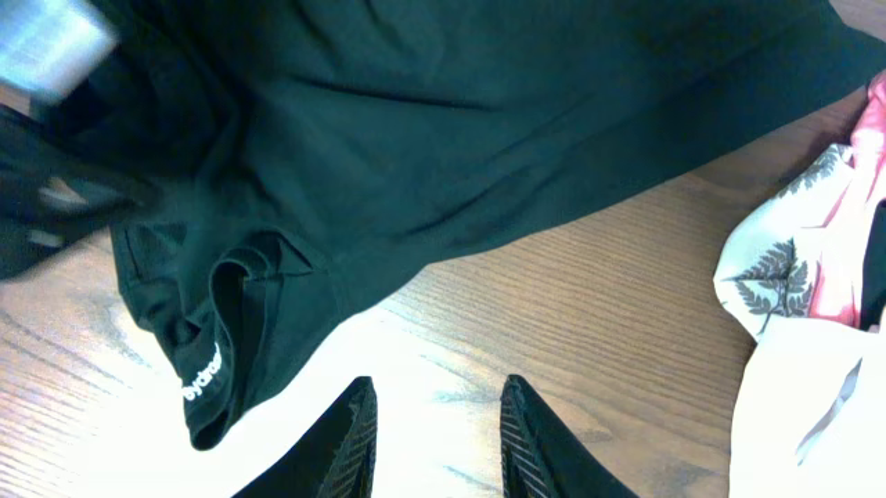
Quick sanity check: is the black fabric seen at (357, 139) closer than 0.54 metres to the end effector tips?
Yep

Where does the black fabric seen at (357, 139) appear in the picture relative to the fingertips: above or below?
Above

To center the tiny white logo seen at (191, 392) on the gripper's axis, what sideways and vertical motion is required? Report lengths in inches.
6.5 inches to the left and 5.5 inches down

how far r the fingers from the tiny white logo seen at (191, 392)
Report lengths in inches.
10.6 inches

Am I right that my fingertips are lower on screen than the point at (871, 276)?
Yep

